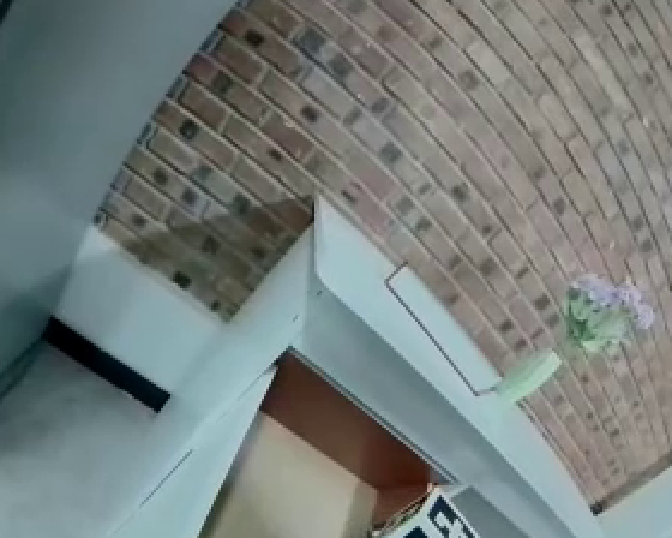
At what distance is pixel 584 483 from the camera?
50.42 inches

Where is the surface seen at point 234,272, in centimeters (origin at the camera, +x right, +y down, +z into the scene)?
(-25.9, 0.2, 92.8)

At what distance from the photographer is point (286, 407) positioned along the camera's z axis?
0.428m

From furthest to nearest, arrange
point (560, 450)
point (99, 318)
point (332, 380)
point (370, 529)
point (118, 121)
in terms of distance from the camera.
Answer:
point (560, 450) > point (99, 318) > point (118, 121) > point (370, 529) > point (332, 380)

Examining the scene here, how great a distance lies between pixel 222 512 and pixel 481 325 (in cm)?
89.1

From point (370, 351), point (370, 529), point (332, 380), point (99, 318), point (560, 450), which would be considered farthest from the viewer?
point (560, 450)

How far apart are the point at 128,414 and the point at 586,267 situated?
139.3cm

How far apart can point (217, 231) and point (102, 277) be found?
13.10 inches

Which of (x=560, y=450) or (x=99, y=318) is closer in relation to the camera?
(x=99, y=318)

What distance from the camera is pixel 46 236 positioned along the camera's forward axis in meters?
0.619

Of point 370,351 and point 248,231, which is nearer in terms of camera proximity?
point 370,351

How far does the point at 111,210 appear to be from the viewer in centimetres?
85.4

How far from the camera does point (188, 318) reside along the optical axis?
918mm

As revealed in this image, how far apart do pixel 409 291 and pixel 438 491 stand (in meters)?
0.236

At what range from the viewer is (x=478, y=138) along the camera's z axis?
2.880 feet

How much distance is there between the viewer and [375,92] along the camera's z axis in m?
0.837

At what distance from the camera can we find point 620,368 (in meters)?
1.098

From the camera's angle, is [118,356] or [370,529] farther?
[118,356]

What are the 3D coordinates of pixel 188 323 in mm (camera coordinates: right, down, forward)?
(-392, 129, 920)

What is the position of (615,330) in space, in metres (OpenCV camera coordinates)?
(0.537, 0.078, 0.618)

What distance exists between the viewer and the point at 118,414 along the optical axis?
85.9 cm

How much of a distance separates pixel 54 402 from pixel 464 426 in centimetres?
97.9

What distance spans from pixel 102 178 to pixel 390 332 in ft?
2.402
